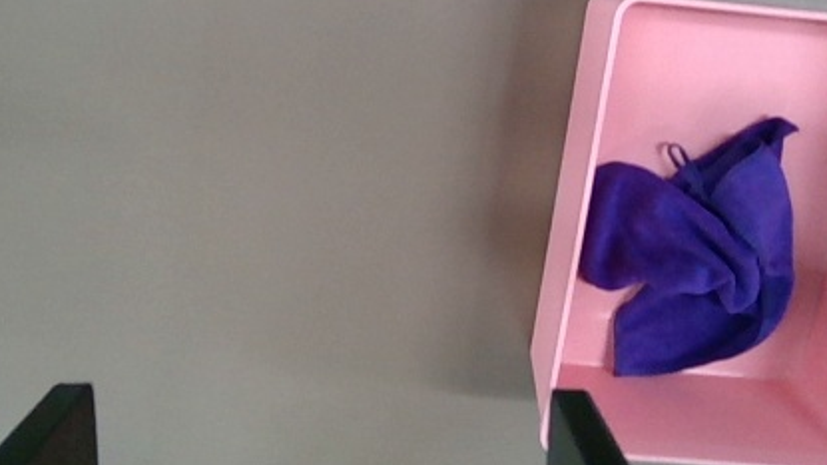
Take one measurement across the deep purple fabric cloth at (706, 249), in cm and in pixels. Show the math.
True span ≈ 15.2 cm
Edges: (591, 281), (792, 226)
Span in the image = √((792 - 591)² + (281 - 226)²) = 208 px
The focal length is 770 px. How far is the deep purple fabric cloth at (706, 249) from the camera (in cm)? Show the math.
Distance = focal length × true span / span in the image = 770 × 15.2 / 208 = 56.3 cm
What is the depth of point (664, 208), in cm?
56.4
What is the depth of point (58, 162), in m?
0.586
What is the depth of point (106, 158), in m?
0.585
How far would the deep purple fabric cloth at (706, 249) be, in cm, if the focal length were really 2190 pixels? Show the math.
Distance = focal length × true span / span in the image = 2190 × 15.2 / 208 = 160.0 cm
